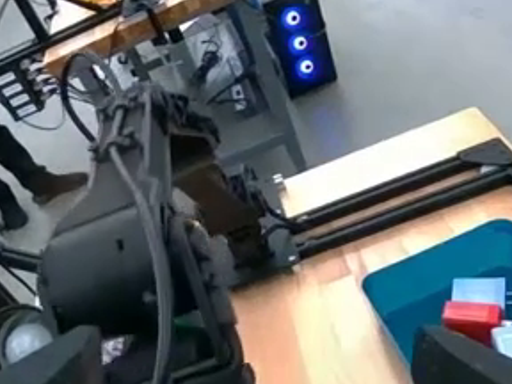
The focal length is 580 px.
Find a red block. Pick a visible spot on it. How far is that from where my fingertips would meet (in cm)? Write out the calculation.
Where the fingertips would meet: at (266, 350), depth ≈ 10.9 cm
Red block: at (472, 319), depth ≈ 60.7 cm
Forward = object depth − fingertip depth = 60.7 − 10.9 = 49.8 cm
Right of the fingertips ≈ 26.5 cm
Down from the fingertips ≈ 5.2 cm
Total distance = √(forward² + right² + down²) = √(49.8² + 26.5² + 5.2²) = 56.7 cm
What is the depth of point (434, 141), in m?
0.884
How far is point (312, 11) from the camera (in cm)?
251.3
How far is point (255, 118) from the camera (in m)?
2.298
